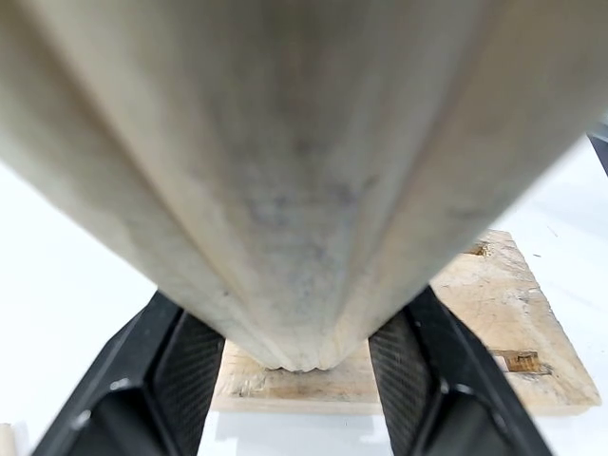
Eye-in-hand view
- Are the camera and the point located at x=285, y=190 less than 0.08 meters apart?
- Yes.
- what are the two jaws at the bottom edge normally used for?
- gripping and holding things
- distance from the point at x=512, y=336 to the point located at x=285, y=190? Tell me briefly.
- They're about 0.14 meters apart.
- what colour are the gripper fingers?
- black
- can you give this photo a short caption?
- gripper holding a ridged wooden piece
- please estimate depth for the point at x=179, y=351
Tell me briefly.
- Roughly 0.06 meters.
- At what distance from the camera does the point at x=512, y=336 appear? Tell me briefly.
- Estimated at 0.13 meters.
